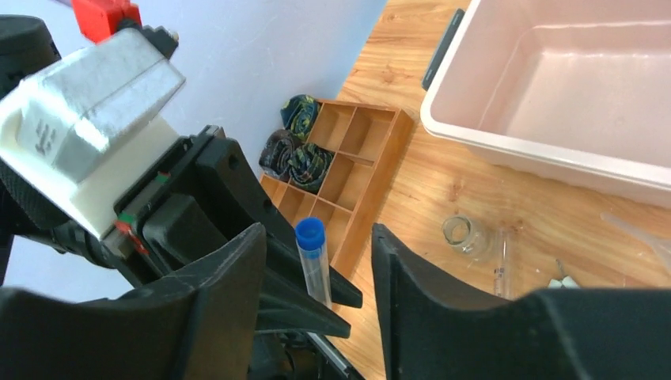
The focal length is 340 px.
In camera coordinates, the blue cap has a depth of 5.7 inches.
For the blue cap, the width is 0.5 inches.
